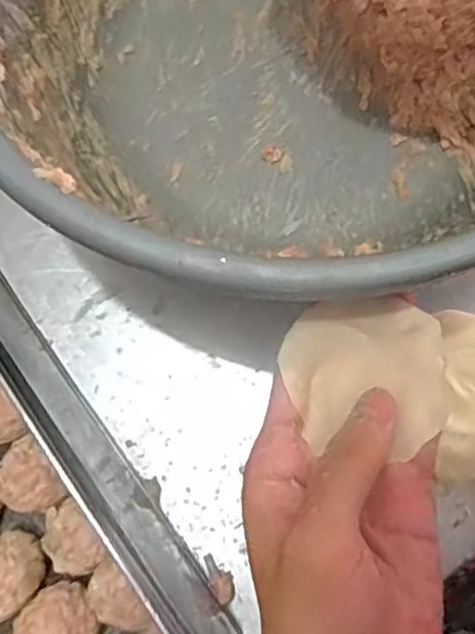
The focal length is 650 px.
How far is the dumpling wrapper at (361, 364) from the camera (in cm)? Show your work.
Endpoints: (281, 380), (446, 380)
Actual size ≈ 6.9 cm
Size in pixels = 446 - 281 = 165 px
Distance = focal length · actual size / size in pixels = 650 · 6.9 / 165 = 27.2 cm
